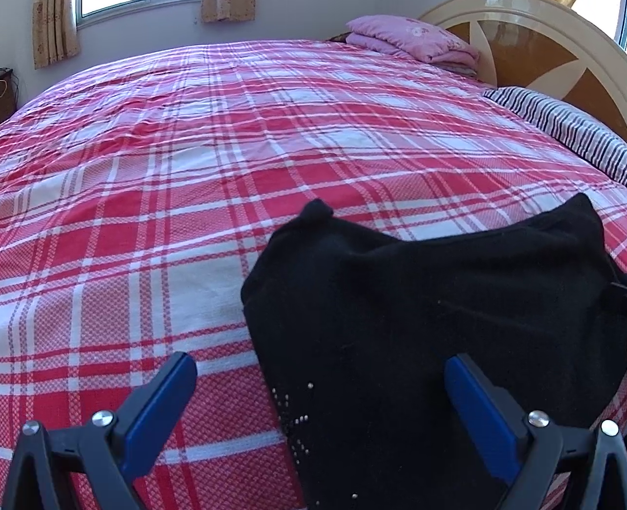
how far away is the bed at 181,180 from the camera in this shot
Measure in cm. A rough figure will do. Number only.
23

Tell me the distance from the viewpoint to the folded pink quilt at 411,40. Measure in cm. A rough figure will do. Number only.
95

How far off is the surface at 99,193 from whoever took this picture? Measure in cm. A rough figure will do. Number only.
21

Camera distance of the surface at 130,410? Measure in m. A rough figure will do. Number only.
0.07

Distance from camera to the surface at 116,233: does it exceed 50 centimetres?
No.

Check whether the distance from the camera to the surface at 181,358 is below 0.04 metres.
No.

